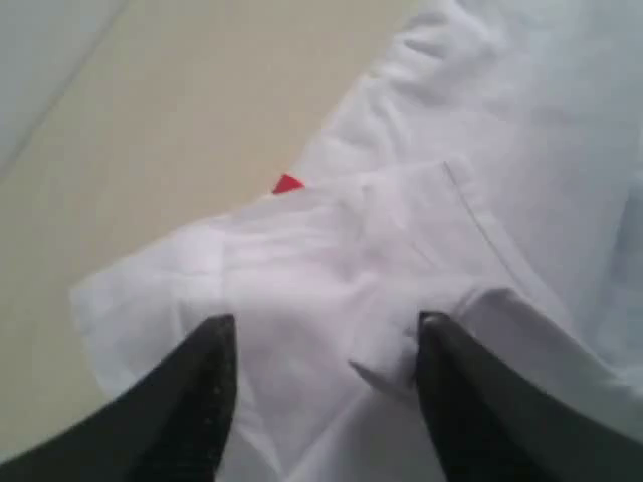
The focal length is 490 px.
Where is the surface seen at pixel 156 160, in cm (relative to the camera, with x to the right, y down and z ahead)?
(-10.7, -3.8, 32.5)

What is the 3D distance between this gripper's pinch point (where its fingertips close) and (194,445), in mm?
40

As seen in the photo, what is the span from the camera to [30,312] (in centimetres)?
33.6

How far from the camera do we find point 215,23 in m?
0.34

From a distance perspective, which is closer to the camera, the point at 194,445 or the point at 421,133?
the point at 194,445

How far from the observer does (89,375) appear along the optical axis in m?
0.29

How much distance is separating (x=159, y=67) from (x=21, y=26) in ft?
0.33

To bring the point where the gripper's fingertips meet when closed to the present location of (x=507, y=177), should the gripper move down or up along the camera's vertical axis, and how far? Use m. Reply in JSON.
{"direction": "up", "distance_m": 0.048}

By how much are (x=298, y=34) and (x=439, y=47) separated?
11.6cm

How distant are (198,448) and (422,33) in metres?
0.19

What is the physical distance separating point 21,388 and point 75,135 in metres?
0.18

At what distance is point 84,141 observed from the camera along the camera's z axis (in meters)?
0.36

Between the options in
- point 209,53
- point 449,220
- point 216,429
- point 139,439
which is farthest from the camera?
point 209,53

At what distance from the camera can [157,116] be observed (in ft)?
1.11

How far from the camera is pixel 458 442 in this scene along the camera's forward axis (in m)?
0.09

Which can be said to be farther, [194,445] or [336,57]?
[336,57]

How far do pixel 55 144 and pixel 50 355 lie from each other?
161 mm

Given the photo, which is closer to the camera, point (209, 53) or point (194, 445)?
point (194, 445)

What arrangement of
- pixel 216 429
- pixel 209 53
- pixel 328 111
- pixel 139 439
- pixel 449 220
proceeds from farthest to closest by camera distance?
1. pixel 209 53
2. pixel 328 111
3. pixel 449 220
4. pixel 216 429
5. pixel 139 439

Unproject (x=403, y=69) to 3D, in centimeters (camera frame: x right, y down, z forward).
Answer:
(3.7, -6.6, 22.0)

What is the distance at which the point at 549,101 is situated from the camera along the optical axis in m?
0.19

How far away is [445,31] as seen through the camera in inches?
8.27

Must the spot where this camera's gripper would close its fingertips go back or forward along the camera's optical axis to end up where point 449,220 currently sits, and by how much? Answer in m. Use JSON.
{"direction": "forward", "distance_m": 0.059}

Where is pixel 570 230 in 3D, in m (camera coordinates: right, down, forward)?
(0.088, 0.004, 0.175)

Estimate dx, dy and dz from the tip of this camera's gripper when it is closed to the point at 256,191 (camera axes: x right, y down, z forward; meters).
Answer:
(-0.037, -0.047, 0.160)

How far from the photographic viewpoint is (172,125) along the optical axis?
1.077ft

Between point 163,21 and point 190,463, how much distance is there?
349 mm
